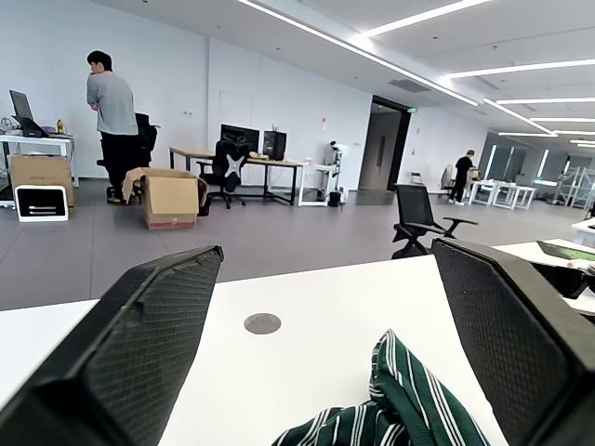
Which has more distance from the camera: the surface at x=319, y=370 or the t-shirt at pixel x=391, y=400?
Probably the surface at x=319, y=370.
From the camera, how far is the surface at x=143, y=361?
It's roughly 60 mm from the lens.
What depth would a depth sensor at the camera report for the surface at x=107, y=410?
Around 51 mm.
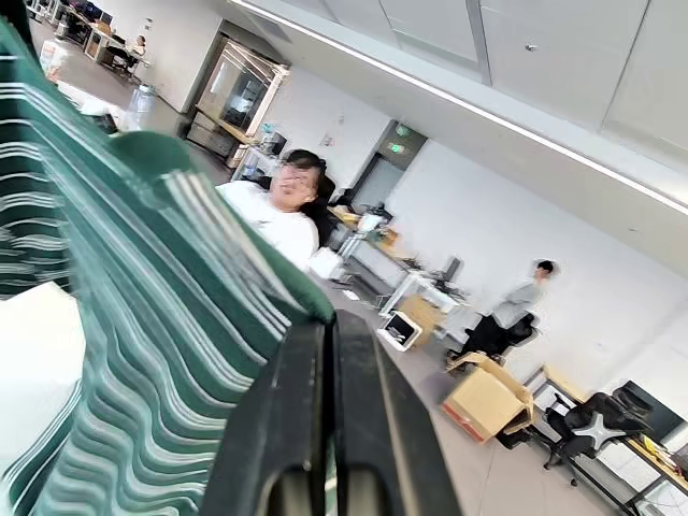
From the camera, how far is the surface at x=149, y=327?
It's roughly 113 mm from the lens.
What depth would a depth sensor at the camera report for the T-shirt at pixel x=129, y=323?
Around 118 mm.
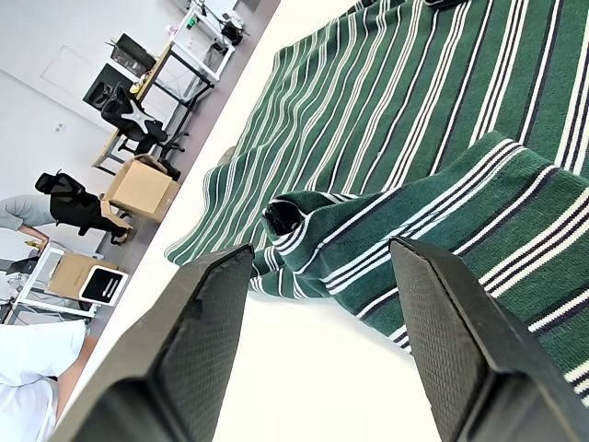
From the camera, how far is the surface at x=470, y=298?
It's roughly 62 mm from the lens.
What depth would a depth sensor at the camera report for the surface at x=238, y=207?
Around 344 mm.
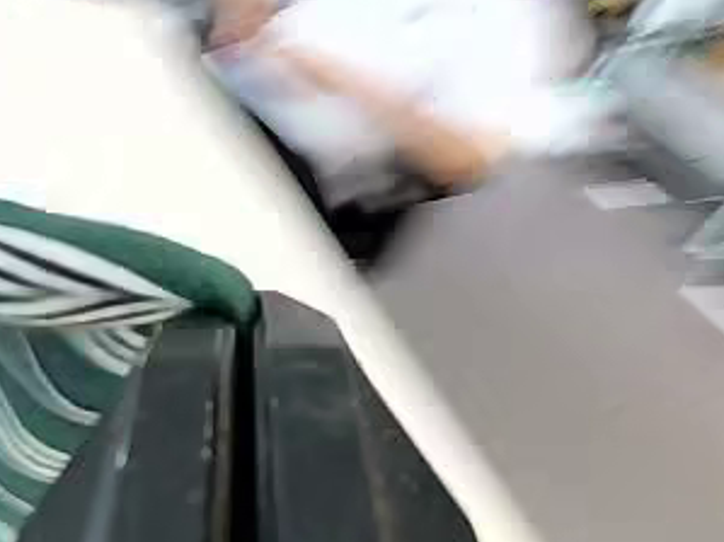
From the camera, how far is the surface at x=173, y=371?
It's roughly 73 mm from the lens.
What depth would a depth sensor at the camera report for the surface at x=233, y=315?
Around 86 mm.
